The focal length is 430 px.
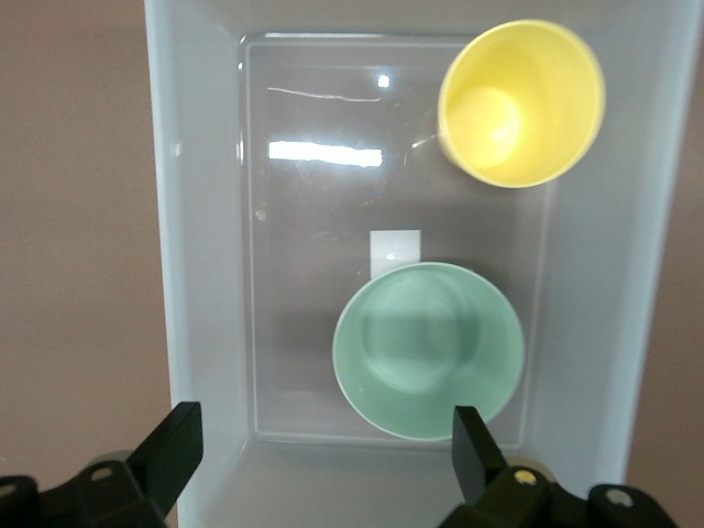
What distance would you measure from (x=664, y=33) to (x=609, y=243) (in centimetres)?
10.1

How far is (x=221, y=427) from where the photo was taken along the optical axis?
0.943 feet

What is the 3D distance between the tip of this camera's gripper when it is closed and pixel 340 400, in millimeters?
172

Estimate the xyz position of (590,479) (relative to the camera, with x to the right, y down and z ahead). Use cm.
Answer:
(13.4, 12.0, 24.1)

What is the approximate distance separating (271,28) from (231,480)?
30.6 centimetres

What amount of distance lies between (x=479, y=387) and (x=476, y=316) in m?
0.050

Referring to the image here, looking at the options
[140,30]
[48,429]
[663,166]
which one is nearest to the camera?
[663,166]

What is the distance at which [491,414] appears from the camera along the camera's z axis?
0.903ft

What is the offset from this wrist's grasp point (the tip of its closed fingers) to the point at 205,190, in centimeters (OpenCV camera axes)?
(-7.8, -10.8, 8.5)

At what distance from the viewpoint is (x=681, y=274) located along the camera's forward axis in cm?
30.0

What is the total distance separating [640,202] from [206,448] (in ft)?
0.916

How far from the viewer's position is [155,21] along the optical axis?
0.190 m

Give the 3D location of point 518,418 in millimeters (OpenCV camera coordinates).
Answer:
(126, 115, 326)

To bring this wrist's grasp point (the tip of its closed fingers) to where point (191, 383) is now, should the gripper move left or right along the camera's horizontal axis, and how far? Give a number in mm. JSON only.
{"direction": "left", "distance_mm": 83}

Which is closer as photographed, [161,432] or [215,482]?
[161,432]

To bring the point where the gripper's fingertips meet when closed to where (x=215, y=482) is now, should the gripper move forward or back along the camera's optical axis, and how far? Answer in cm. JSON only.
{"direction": "forward", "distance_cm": 11.3}

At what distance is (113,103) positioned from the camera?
0.297 meters

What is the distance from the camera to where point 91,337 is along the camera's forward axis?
331 millimetres

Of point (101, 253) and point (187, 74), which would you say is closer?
point (187, 74)

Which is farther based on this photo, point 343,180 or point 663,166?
point 343,180

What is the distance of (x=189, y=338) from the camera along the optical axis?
9.29 inches

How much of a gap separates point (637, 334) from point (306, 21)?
0.868ft

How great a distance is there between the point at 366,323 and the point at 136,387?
0.629 feet

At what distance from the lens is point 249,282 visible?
31.6 centimetres

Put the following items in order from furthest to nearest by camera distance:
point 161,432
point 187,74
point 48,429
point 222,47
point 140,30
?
point 48,429, point 140,30, point 222,47, point 187,74, point 161,432

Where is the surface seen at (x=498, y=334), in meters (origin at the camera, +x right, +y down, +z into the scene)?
(0.096, 0.045, 0.286)

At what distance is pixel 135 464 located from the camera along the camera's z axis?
115mm
